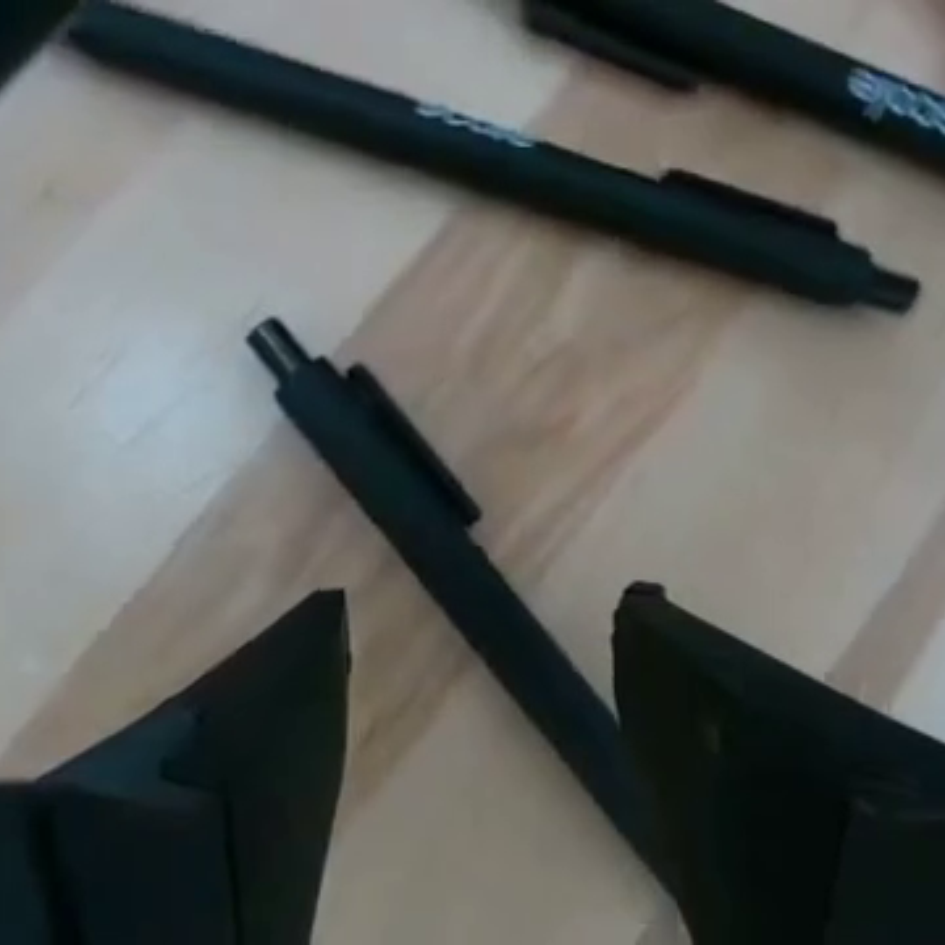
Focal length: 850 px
Relative to the gripper, how far over to the left or right is the black pen at pixel (431, 513)? Give it in cm.
Answer:
Left 0.7cm
How far is the black pen at pixel (431, 513) from me, looking through this camera? Give it in cm.
Answer:
12.4cm
Along the tool's up/down axis, how far is the black pen at pixel (431, 513) from the gripper's pointing line? Give it in cm.
Answer:
Up 0.9cm
